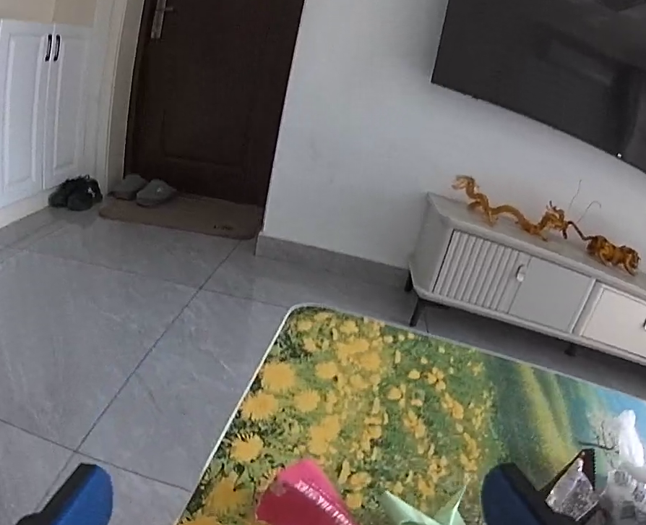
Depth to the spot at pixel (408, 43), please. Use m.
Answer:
1.449 metres
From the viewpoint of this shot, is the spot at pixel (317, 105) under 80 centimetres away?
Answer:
No
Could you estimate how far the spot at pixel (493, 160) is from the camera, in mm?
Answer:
1540 millimetres
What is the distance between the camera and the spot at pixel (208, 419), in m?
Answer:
0.912 metres
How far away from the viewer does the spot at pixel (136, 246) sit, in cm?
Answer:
168.1 centimetres
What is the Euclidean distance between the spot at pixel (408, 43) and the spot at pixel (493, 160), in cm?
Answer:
52.7 centimetres
